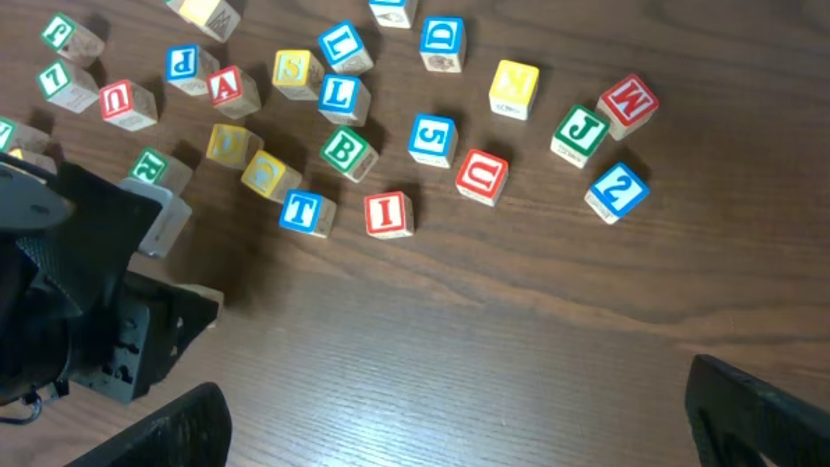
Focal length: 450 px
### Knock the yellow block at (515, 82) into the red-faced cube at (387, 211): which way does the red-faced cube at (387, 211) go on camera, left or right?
left

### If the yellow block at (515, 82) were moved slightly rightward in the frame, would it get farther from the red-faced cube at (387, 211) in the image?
yes

